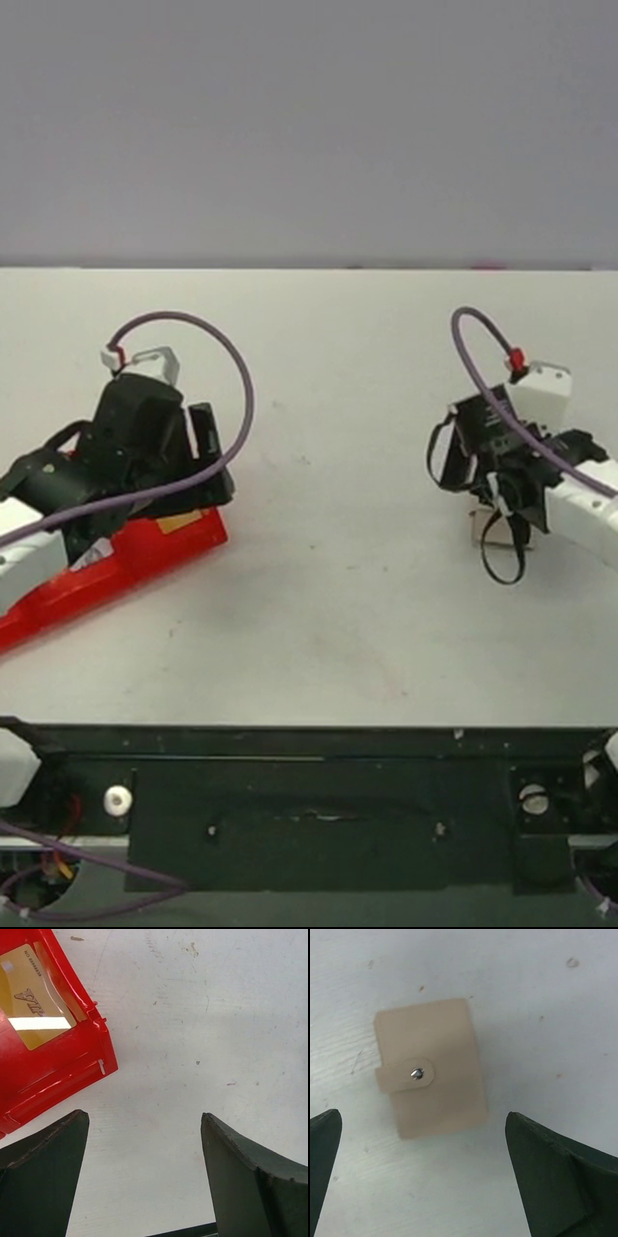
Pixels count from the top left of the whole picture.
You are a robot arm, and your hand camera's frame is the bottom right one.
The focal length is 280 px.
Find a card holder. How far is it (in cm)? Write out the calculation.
Position in the image: (430, 1067)
Endpoints: (417, 1005), (438, 1134)
Size in the image = sqrt((438 - 417)**2 + (1134 - 1005)**2) = 131 px
Physical size ~ 11.2 cm
Depth = focal length * physical size / size in the image = 280 * 11.2 / 131 = 23.9 cm
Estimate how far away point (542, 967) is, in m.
0.236
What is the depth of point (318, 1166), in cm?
11.8
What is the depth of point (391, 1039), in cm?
23.6
